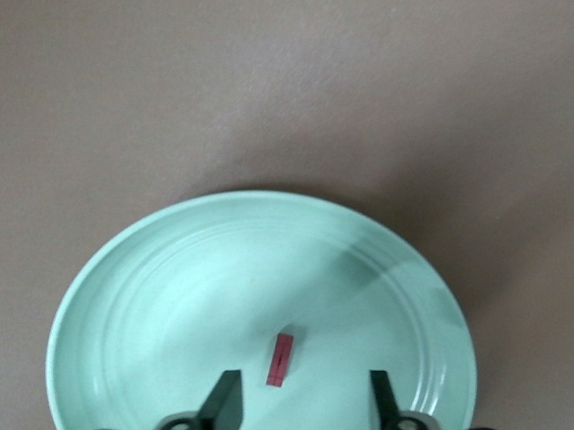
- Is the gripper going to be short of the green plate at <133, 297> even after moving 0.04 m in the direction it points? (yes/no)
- no
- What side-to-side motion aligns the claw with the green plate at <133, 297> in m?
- left by 0.081 m
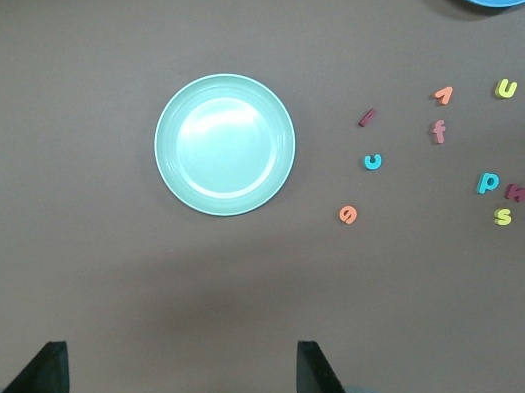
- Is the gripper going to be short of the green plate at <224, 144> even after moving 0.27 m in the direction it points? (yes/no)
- yes
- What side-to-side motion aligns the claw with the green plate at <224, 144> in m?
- right by 0.033 m
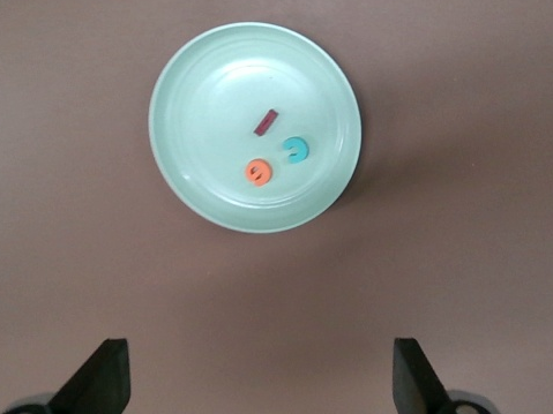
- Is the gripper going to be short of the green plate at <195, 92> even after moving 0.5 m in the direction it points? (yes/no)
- no
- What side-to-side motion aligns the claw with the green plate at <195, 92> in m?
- left by 0.080 m
